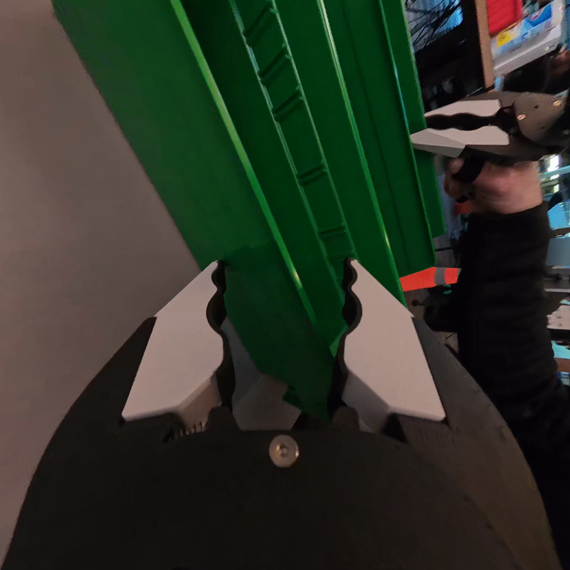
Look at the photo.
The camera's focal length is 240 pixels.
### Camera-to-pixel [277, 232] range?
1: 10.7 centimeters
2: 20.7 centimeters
1: 10.7 centimeters

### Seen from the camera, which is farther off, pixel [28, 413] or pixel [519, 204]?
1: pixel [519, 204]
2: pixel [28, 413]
1: pixel [519, 204]

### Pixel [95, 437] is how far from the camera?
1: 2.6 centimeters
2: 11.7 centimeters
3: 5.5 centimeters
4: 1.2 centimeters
3: 5.5 centimeters

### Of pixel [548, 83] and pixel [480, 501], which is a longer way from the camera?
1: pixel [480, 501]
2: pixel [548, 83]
2: pixel [548, 83]

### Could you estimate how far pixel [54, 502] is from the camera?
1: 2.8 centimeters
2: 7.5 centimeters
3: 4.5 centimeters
3: 4.5 centimeters

